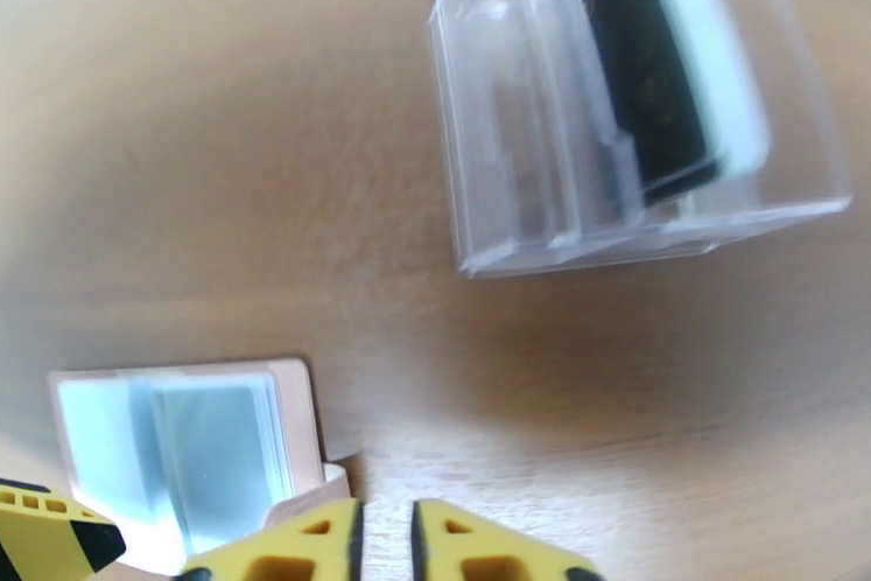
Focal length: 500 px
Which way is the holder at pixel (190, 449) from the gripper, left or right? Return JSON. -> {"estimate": "left"}
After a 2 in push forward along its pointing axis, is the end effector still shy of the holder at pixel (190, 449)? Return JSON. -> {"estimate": true}
